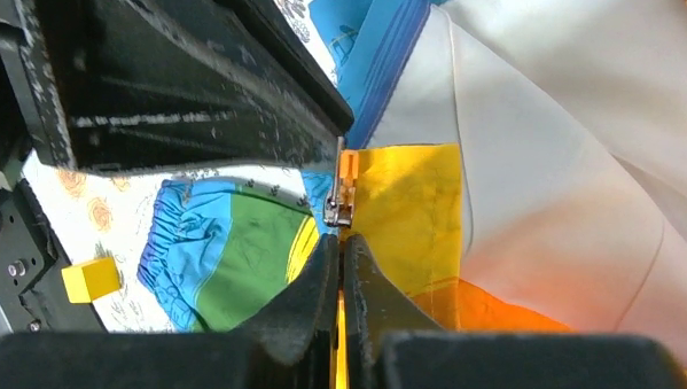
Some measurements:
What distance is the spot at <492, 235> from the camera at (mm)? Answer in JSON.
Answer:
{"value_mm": 192}
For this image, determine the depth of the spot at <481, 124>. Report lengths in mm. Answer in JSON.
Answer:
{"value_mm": 192}
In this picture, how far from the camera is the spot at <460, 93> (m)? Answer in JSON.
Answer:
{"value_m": 0.191}
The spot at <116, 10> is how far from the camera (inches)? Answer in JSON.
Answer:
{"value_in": 4.4}
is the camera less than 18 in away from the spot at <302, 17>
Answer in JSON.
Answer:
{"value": true}
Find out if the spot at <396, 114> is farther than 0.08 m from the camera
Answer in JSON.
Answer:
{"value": true}
